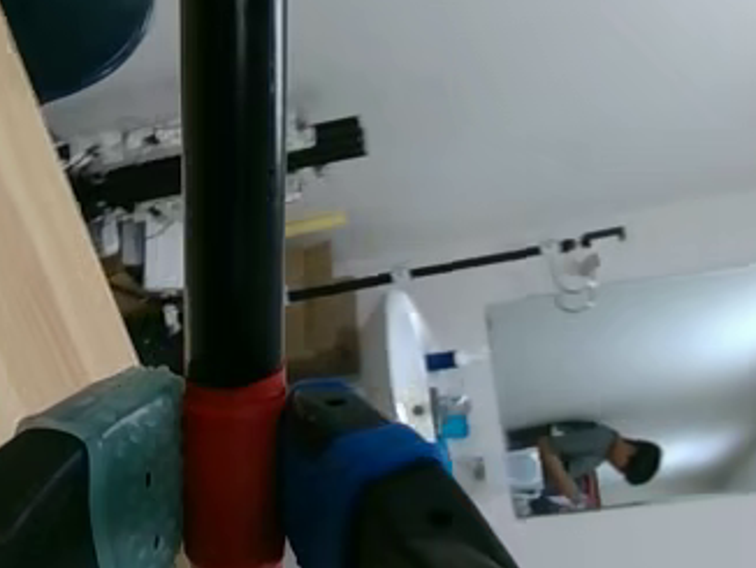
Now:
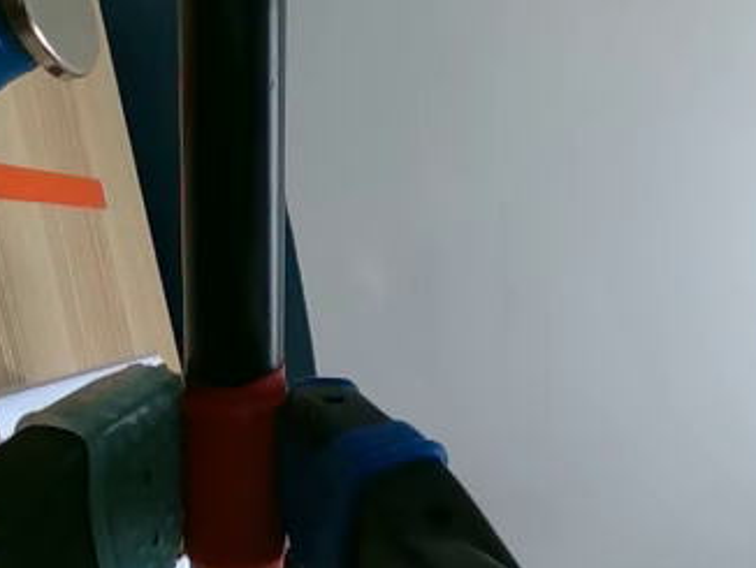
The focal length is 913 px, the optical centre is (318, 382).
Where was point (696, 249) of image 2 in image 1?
out of view
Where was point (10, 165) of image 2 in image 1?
out of view
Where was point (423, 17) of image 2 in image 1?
out of view
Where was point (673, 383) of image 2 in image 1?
out of view
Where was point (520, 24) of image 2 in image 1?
out of view
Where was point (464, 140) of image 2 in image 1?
out of view
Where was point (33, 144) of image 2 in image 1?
out of view
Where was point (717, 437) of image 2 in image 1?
[624, 6]
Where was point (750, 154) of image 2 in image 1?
out of view
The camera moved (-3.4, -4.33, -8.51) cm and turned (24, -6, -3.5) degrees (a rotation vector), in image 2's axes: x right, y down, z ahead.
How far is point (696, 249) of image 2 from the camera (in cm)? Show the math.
In image 1: out of view, so can't triangulate
Depth ≈ 158.5 cm
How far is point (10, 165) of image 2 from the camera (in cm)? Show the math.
In image 1: out of view, so can't triangulate
Depth ≈ 50.3 cm
